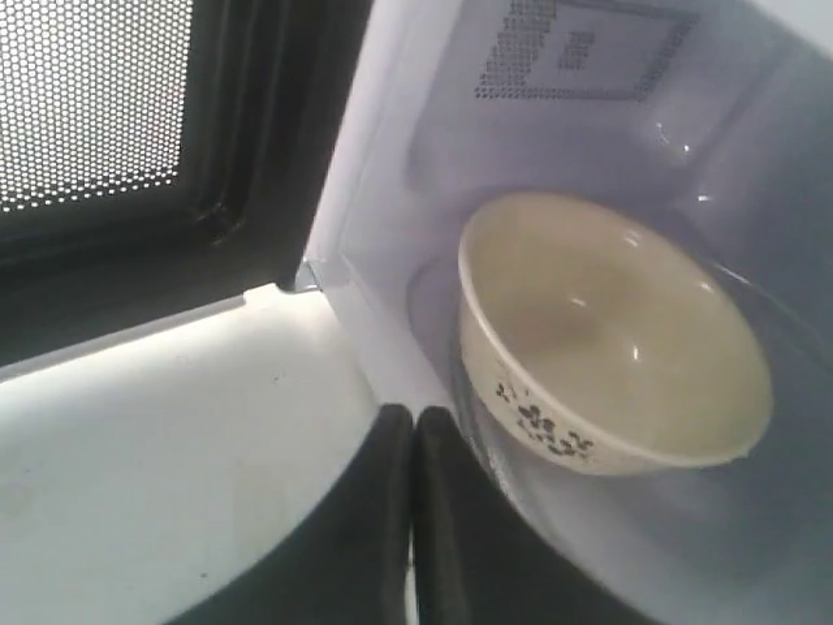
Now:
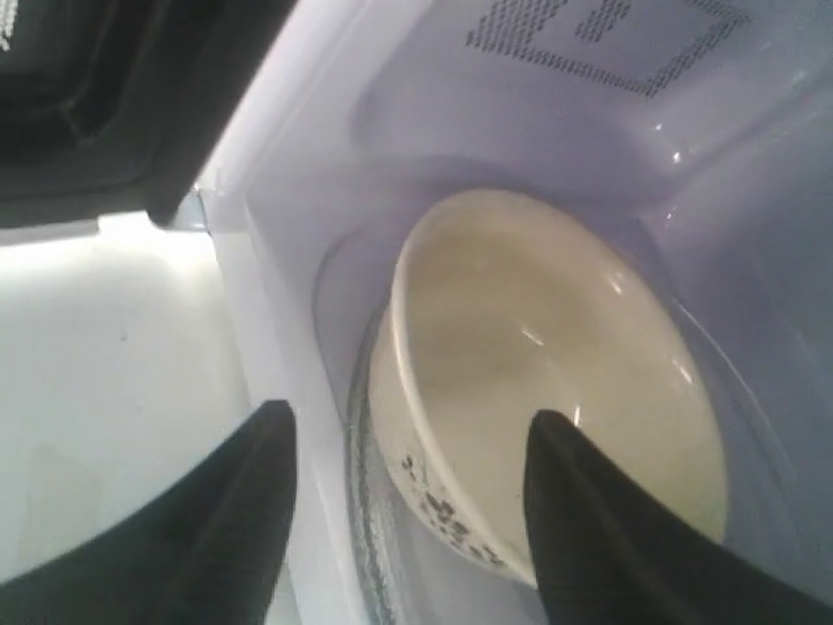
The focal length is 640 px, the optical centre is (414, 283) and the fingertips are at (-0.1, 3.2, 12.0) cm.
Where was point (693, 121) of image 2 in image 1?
[684, 112]
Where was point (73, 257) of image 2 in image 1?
[229, 326]
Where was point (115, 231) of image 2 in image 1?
[255, 301]
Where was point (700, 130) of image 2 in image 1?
[693, 119]
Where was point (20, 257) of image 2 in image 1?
[196, 329]
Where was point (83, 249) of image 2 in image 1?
[236, 319]
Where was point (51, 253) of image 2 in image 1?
[216, 324]
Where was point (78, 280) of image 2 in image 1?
[237, 339]
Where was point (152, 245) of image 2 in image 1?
[282, 308]
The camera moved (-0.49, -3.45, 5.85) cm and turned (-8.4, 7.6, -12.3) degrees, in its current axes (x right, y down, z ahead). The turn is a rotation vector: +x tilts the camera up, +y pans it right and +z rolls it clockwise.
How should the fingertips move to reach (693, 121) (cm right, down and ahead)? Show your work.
Same point in image 1: (684, 112)
Lens distortion: small
With the camera's turn undone = (684, 112) rotated by (8.4, -7.6, 12.3) degrees = (638, 72)
Parallax in x = 638 - 693 = -55 px
Pixels from centre = 638 - 414 = 224 px
Depth = (focal length * move right - pixels from centre * move ahead) / parallax = (640 * (-0.49) - 224 * 5.85) / (-55) = (-313.6 - 1310.4) / (-55) = -1624 / (-55) = 29.5 cm
Right of the camera ~ 12.7 cm
Down from the camera ~ -7.4 cm
From the fingertips = (right, down, depth) - fingertips = (12.7, -7.4, 29.5) - (-0.1, 3.2, 12.0) = (12.8, -10.6, 17.5) cm
Would closing now pinch that exact spot? no
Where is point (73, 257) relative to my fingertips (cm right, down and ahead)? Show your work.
Same point in image 1: (229, 326)
Lens distortion: small
With the camera's turn undone = (229, 326) rotated by (8.4, -7.6, 12.3) degrees = (137, 180)
Parallax in y = 180 - 257 = -77 px
Pixels from centre = 180 - 283 = -103 px
Depth = (focal length * move down - pixels from centre * move ahead) / parallax = (640 * (-3.45) - (-103) * 5.85) / (-77) = (-2208 - (-602.55)) / (-77) = -1605.45 / (-77) = 20.9 cm
Right of the camera = (x - centre x) * depth / focal length = (73 - 414) * 20.9 / 640 = -11.1 cm
Down from the camera = (y - centre y) * depth / focal length = (257 - 283) * 20.9 / 640 = -0.8 cm
From the fingertips = (right, down, depth) - fingertips = (-11.1, -0.8, 20.9) - (-0.1, 3.2, 12.0) = (-11.0, -4.0, 8.9) cm
Would closing now pinch that exact spot? no
